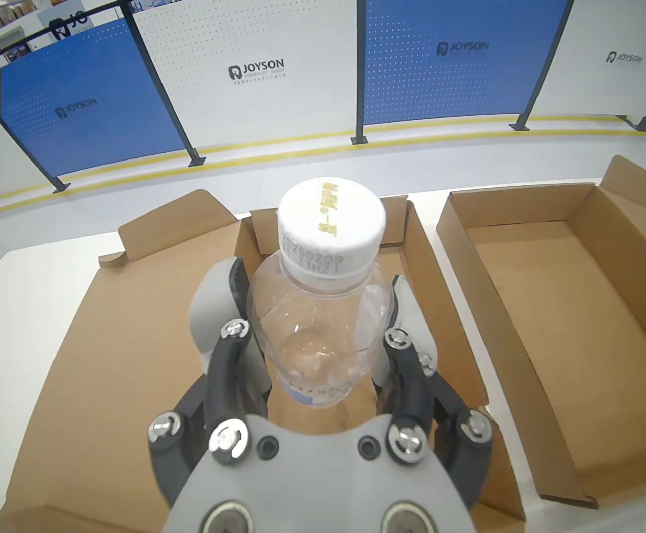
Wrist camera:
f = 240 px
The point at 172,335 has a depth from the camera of 0.8 feet.
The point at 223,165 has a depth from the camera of 6.8 feet.
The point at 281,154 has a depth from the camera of 6.9 feet.
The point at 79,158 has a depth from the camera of 6.9 feet.
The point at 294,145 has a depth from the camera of 7.0 feet.
